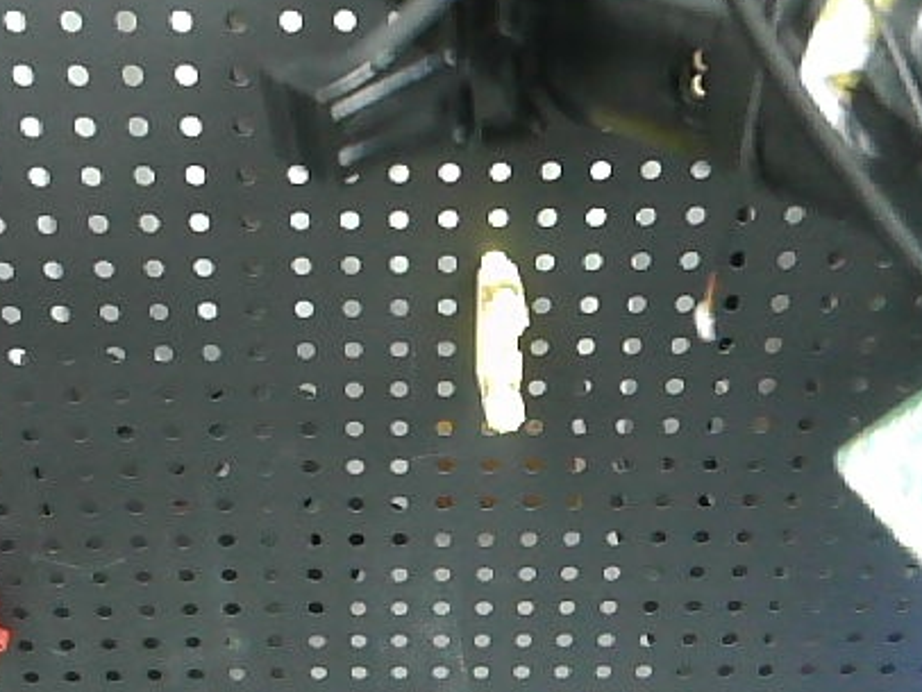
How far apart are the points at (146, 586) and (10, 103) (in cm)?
18.5
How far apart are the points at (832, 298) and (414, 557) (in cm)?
17.3
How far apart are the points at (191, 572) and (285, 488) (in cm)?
5.1
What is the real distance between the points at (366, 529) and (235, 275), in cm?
10.9
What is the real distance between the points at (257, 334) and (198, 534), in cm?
8.5
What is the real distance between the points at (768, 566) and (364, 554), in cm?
15.2
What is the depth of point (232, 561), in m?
0.414
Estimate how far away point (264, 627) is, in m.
0.427
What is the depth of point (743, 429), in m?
0.392
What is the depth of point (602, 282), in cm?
36.5
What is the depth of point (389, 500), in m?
0.404
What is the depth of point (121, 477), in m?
0.395
